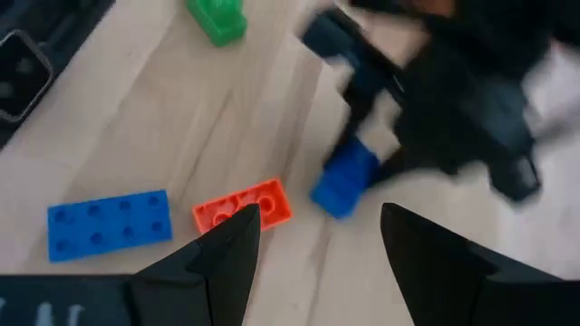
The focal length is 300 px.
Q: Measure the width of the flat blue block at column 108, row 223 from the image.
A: Around 3.1 centimetres, I'd say.
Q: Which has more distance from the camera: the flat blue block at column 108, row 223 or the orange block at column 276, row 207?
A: The orange block is further.
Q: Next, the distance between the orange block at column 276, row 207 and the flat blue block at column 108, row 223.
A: Estimated: 10.5 centimetres.
